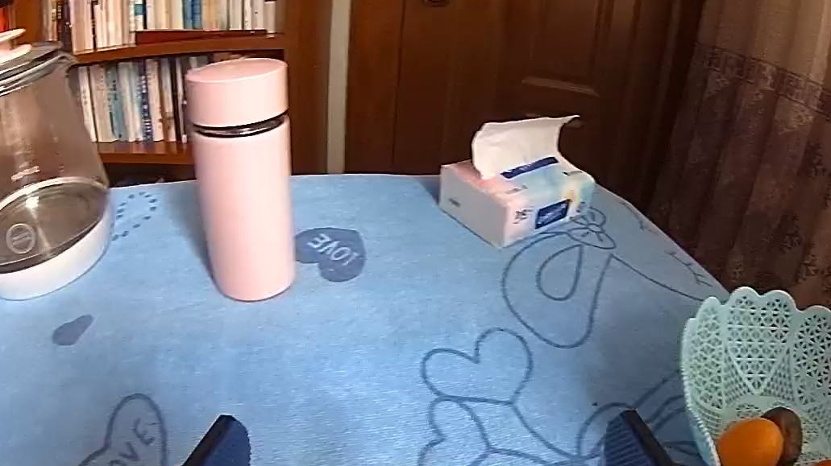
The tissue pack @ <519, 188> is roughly 12.9 centimetres across.
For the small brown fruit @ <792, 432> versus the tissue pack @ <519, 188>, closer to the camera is the small brown fruit.
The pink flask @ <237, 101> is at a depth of 25.8 centimetres.
